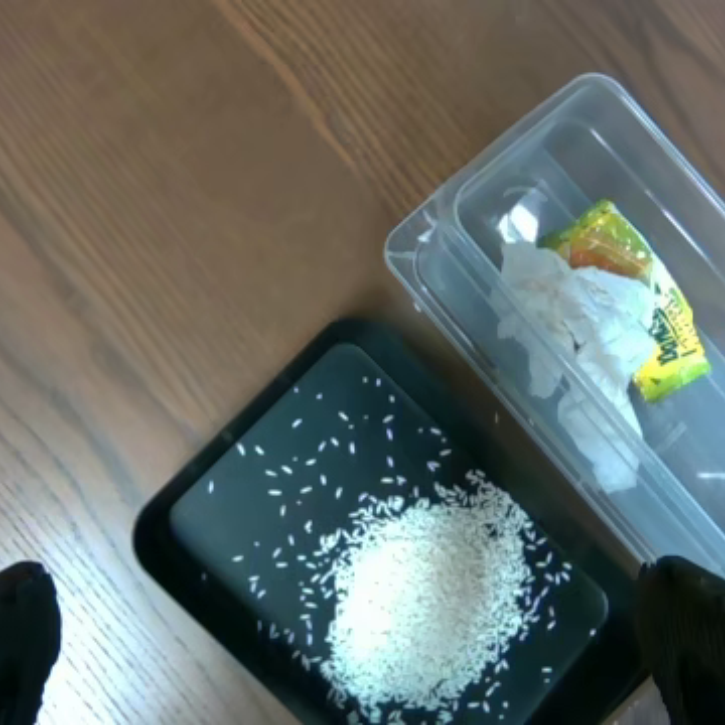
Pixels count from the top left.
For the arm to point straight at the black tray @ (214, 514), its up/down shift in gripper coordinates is 18.1 cm down.
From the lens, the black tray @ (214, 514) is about 39.2 cm away.
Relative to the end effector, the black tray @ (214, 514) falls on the left.
